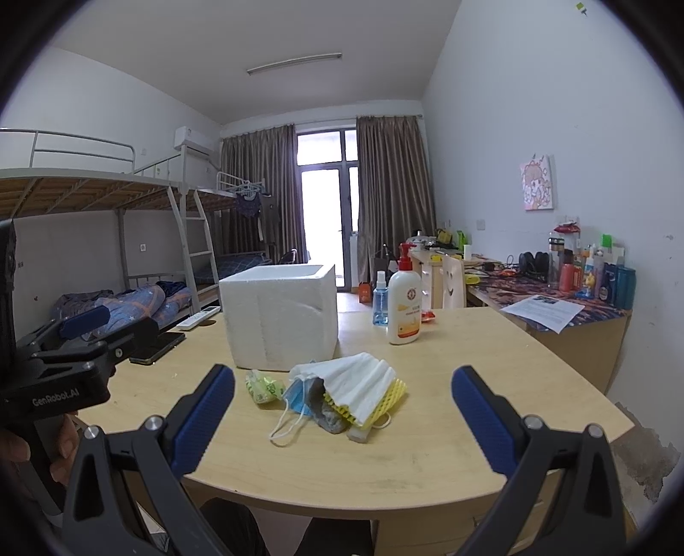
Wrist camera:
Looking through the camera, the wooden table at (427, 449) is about 0.237 m away.
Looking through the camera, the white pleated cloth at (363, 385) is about 0.295 m away.
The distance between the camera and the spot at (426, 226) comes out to 3.604 m.
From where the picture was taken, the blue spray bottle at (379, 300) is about 0.617 m away.
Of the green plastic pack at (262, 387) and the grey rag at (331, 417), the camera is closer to the grey rag.
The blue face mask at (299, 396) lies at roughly 0.319 m from the camera.
